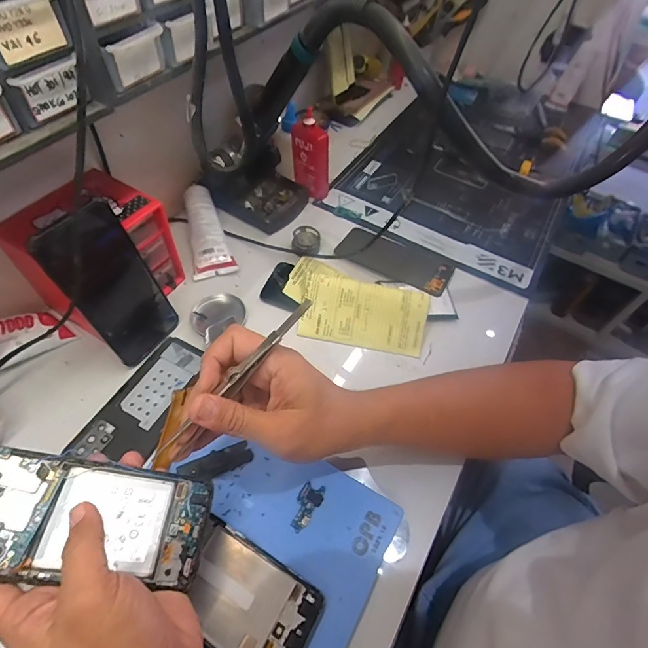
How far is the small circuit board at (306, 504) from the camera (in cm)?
35.5
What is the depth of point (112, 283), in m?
0.388
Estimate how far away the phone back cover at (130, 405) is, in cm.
41.6
